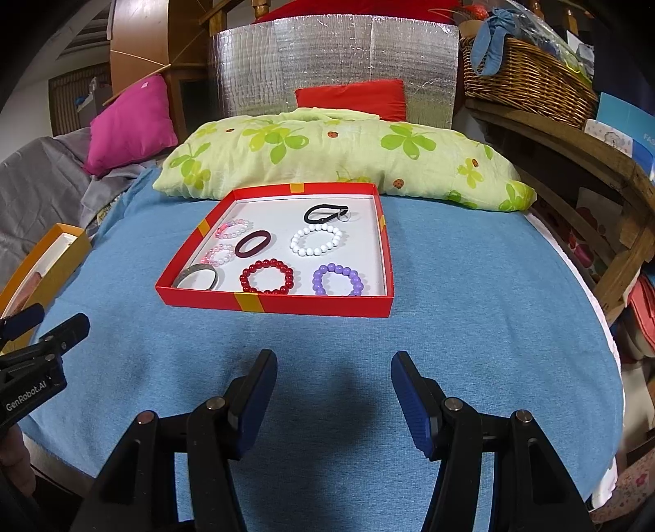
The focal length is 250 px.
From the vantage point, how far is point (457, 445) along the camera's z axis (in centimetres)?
5.5

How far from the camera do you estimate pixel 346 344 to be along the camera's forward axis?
0.730ft

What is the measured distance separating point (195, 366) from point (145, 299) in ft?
0.484

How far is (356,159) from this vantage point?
1.267 feet

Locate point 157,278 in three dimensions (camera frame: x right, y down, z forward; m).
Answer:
(-0.249, -0.015, 0.297)

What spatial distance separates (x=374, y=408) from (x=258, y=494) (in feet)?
0.375

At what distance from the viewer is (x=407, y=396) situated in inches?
3.59

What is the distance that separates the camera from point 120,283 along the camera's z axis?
0.293 m

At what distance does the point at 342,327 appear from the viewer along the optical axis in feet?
0.772

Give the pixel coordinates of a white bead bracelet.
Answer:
[316,240]

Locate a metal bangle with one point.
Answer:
(198, 277)

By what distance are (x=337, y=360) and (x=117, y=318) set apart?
0.966 feet

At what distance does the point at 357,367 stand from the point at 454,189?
0.368 metres

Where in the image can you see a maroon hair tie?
(252, 244)

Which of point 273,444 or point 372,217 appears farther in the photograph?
point 372,217

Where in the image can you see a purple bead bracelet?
(337, 280)

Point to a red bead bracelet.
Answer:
(267, 276)

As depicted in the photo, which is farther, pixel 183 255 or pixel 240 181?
pixel 240 181

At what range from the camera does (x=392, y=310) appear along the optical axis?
0.814ft

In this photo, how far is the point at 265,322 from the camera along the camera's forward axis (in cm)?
24.1

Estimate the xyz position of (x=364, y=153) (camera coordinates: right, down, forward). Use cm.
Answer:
(5.6, -23.0, 38.1)

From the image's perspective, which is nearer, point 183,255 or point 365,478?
point 365,478

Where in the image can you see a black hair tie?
[325, 214]
